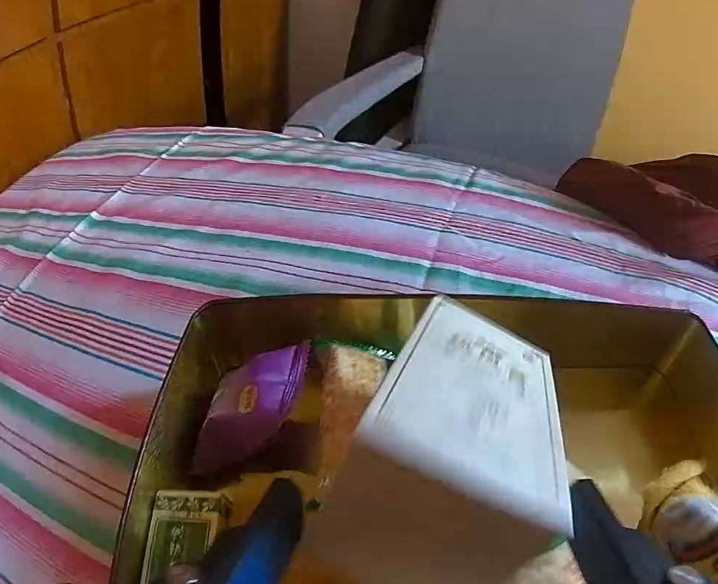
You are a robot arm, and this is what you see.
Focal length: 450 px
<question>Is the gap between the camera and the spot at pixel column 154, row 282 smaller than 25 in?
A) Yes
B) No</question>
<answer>A</answer>
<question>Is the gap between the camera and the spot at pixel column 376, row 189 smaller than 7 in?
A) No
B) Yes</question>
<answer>A</answer>
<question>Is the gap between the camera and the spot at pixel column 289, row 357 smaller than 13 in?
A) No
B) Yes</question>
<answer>B</answer>
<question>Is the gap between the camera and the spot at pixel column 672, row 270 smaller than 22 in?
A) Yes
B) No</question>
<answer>A</answer>
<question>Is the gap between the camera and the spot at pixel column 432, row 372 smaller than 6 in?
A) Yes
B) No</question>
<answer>A</answer>
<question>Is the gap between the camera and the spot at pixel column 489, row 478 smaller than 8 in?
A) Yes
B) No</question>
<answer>A</answer>
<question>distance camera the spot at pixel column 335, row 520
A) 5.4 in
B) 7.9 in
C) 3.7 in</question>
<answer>C</answer>
